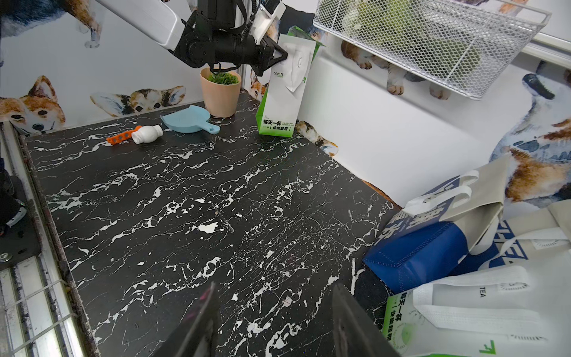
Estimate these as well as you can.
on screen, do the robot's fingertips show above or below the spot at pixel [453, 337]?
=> above
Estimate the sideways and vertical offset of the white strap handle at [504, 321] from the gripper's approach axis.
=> 24.2 cm to the right, 13.2 cm down
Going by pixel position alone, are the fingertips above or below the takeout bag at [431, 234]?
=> below
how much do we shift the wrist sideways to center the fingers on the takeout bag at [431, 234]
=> 26.4 cm to the right
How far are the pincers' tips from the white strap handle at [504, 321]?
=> 28.4 cm
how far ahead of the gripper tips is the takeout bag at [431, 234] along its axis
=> 20.9 cm
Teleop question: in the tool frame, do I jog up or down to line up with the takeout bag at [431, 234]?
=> down
